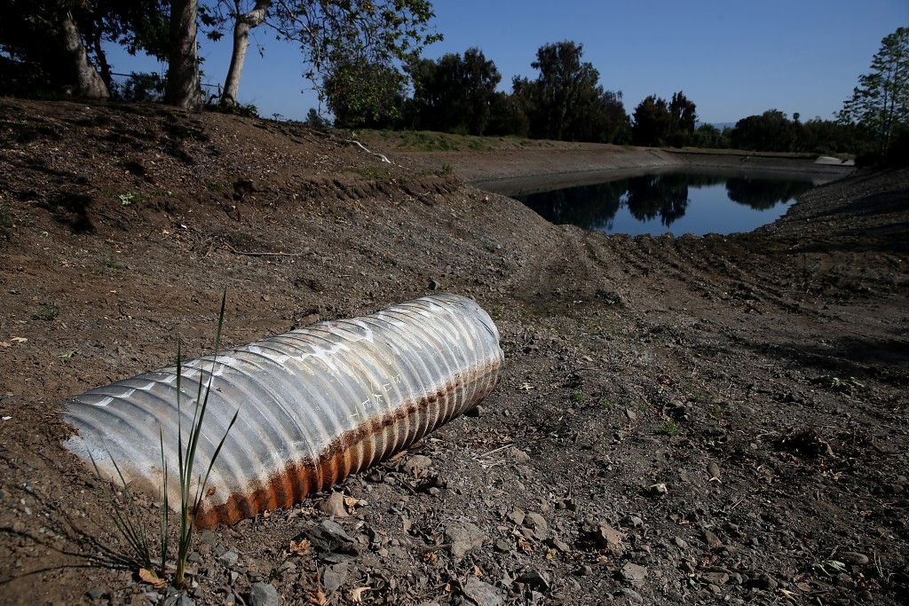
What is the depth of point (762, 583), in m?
3.576
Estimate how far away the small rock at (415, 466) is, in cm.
432.0
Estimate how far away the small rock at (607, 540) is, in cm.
388.5
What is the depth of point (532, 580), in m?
3.320
